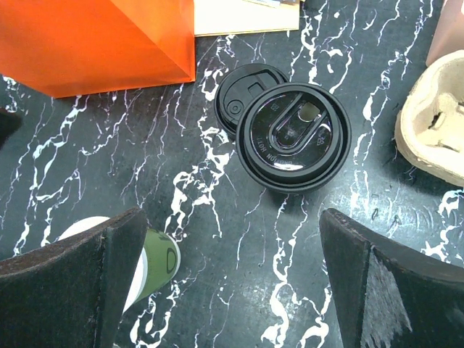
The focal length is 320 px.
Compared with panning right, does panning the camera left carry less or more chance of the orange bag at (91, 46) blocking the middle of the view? more
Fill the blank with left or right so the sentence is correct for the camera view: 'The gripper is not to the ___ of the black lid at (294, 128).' right
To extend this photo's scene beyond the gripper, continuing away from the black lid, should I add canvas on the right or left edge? left
